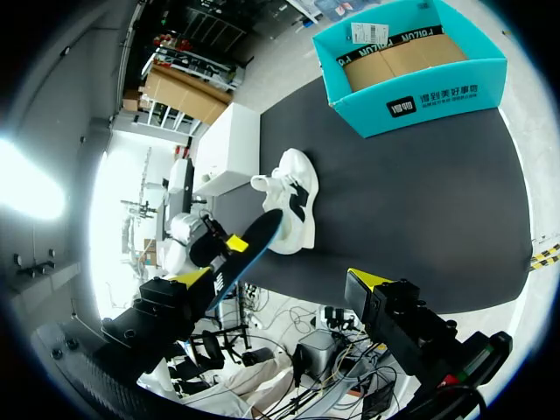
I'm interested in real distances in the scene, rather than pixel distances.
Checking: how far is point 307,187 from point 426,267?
346 mm
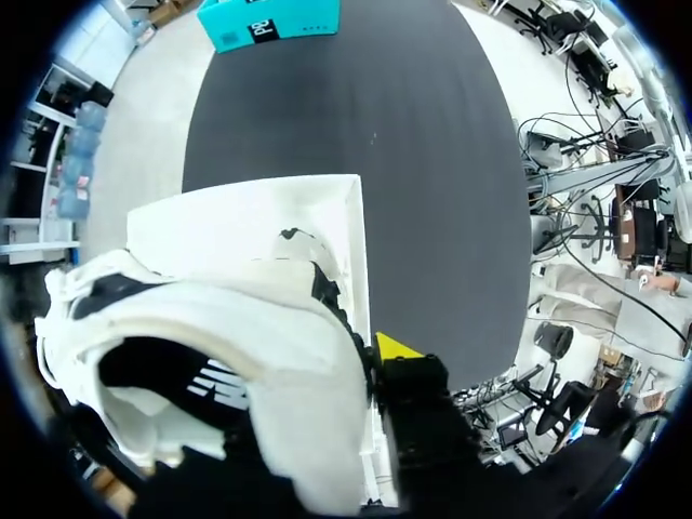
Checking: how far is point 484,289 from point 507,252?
93 mm
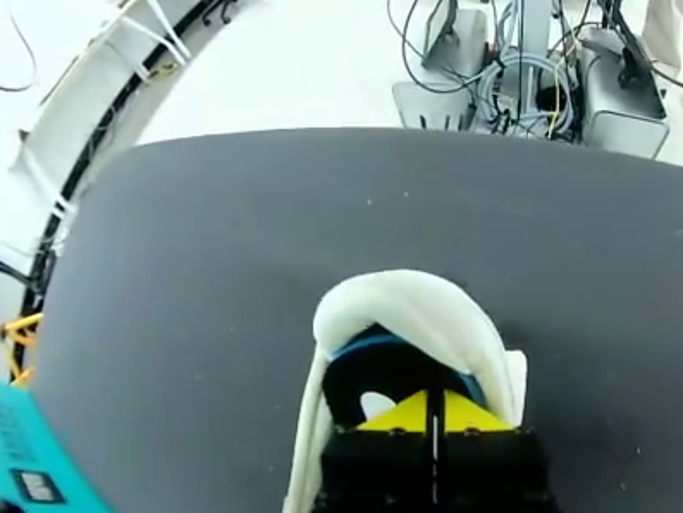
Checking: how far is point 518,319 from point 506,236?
53 mm
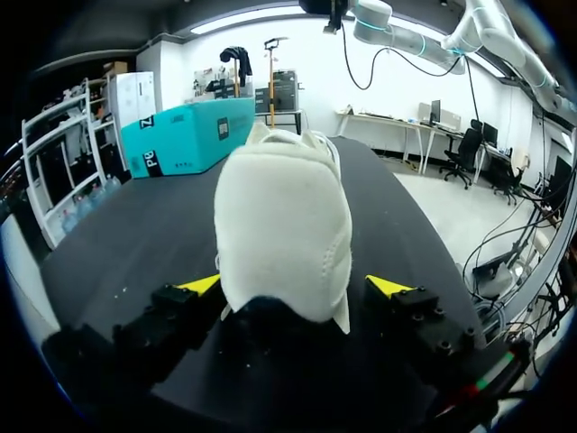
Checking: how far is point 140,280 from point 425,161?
3268 mm
